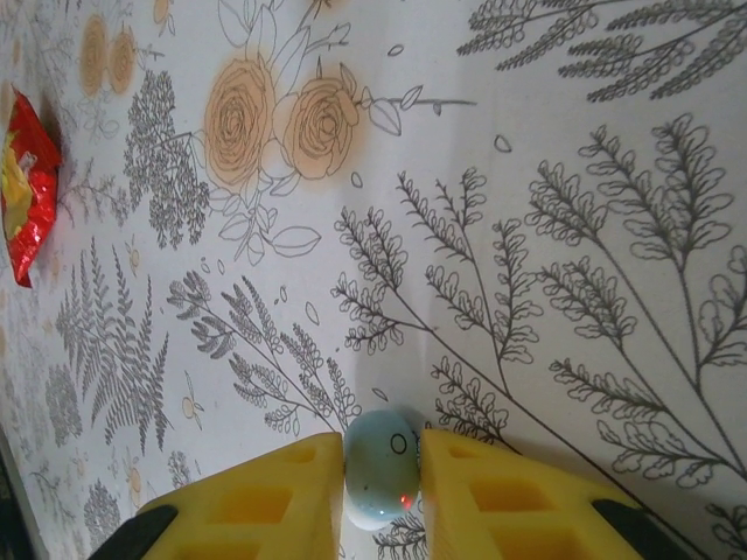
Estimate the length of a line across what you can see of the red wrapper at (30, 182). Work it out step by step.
Physical size ≈ 11.3 cm
Endpoints: (28, 286), (32, 110)
Size in pixels = √((32 − 28)² + (286 − 110)²) = 176 px
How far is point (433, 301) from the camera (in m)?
0.096
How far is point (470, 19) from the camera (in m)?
0.089
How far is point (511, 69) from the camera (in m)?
0.083
